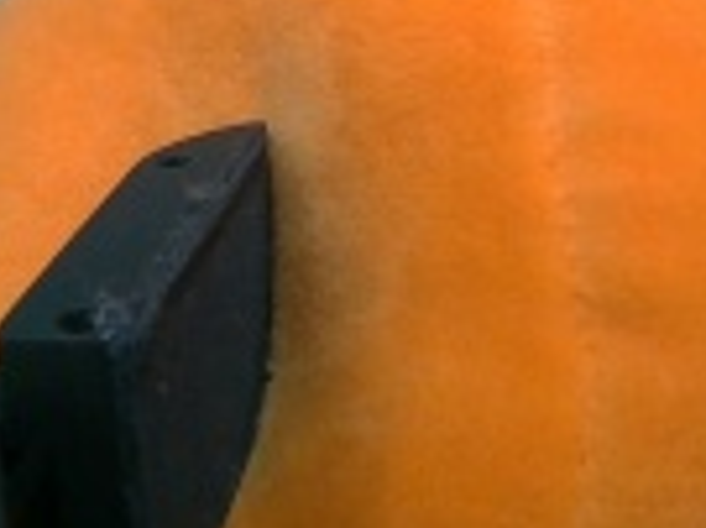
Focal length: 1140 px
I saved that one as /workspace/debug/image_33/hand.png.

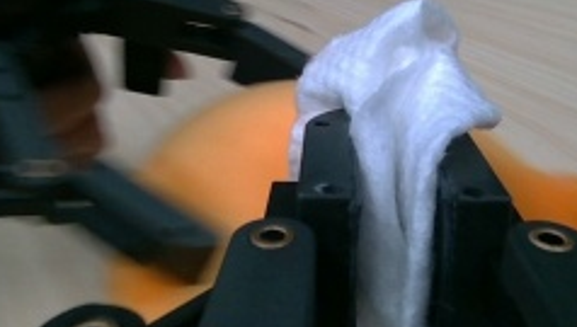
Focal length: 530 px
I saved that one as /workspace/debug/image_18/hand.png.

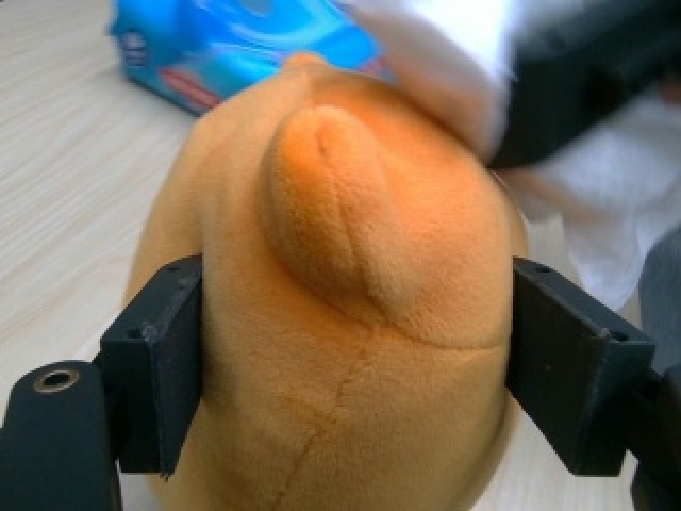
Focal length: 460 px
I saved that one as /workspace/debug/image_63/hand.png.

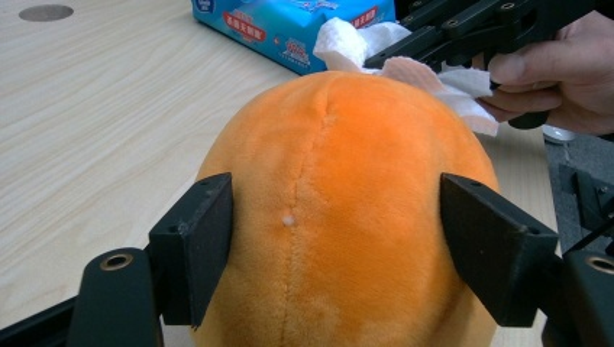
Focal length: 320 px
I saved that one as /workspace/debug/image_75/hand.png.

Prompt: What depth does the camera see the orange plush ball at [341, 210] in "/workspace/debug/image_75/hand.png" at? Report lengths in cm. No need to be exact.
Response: around 8 cm

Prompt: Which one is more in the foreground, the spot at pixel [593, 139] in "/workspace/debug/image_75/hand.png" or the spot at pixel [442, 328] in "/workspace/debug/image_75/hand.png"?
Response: the spot at pixel [442, 328] in "/workspace/debug/image_75/hand.png"

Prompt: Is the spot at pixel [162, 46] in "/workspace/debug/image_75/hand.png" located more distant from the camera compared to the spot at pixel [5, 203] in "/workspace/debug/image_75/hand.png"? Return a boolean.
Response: true

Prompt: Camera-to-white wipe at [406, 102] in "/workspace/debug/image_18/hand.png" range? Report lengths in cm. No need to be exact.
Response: around 9 cm

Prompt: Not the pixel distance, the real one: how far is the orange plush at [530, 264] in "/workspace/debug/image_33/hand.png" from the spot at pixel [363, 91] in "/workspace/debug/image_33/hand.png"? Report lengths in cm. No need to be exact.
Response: around 2 cm

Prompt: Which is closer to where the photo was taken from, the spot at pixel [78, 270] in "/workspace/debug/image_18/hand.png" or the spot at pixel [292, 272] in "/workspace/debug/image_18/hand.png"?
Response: the spot at pixel [292, 272] in "/workspace/debug/image_18/hand.png"

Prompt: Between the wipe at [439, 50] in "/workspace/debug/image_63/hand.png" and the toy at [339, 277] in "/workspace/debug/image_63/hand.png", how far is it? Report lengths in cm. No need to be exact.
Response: around 4 cm

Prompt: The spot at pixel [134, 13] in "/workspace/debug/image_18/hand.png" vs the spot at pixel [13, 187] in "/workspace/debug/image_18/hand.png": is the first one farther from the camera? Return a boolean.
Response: true

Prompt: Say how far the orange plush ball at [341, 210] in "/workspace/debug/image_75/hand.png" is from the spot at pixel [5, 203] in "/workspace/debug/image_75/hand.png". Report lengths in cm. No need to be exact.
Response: around 20 cm

